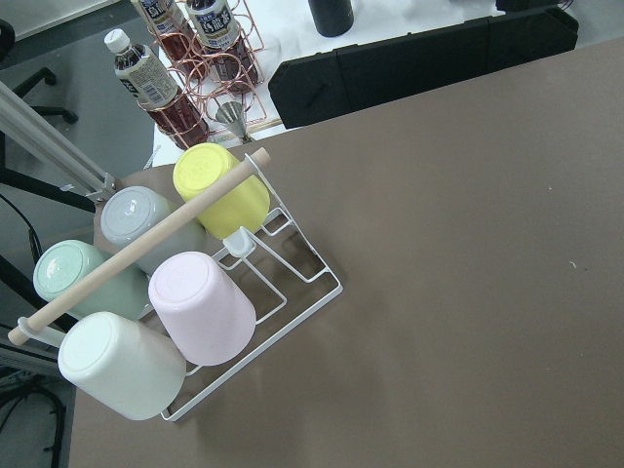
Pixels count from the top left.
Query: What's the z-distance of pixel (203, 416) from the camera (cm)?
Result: 46
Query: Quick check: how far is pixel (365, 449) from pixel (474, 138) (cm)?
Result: 35
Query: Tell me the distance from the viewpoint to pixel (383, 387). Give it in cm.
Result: 43
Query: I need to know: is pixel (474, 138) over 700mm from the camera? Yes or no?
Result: no
